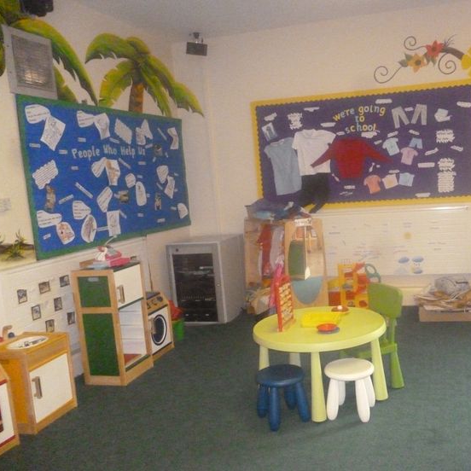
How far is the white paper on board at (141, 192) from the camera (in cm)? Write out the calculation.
Edge pixels: (139, 181), (141, 206)
True span: about 24.0 cm
Span in the image = sqrt((141 - 139)^2 + (206 - 181)^2) = 25 px
Focal length: about 520 px
Depth = focal length * true span / span in the image = 520 * 24.0 / 25 = 499.2 cm
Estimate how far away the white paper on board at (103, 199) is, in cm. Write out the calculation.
Edge pixels: (109, 186), (101, 210)
True span: about 21.7 cm
Span in the image = sqrt((109 - 101)^2 + (210 - 186)^2) = 25 px
Depth = focal length * true span / span in the image = 520 * 21.7 / 25 = 451.4 cm
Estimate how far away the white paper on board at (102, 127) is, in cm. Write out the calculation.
Edge pixels: (99, 113), (107, 138)
True span: about 22.2 cm
Span in the image = sqrt((107 - 99)^2 + (138 - 113)^2) = 26 px
Depth = focal length * true span / span in the image = 520 * 22.2 / 26 = 444.0 cm
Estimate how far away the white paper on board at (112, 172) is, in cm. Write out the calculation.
Edge pixels: (110, 159), (115, 185)
True span: about 24.2 cm
Span in the image = sqrt((115 - 110)^2 + (185 - 159)^2) = 26 px
Depth = focal length * true span / span in the image = 520 * 24.2 / 26 = 484.0 cm
